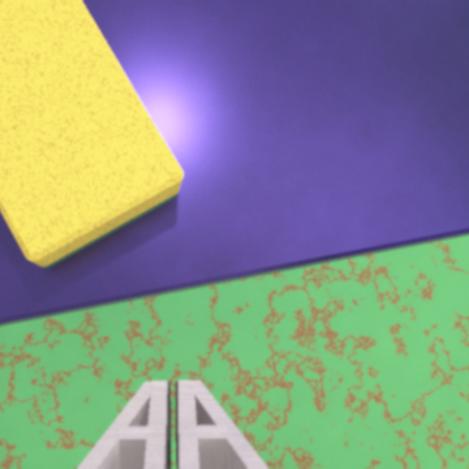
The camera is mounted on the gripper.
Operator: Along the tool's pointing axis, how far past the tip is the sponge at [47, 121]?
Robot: Approx. 4.0 in.
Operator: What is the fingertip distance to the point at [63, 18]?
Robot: Approx. 5.9 in.
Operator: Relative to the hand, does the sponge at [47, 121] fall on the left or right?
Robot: Left.
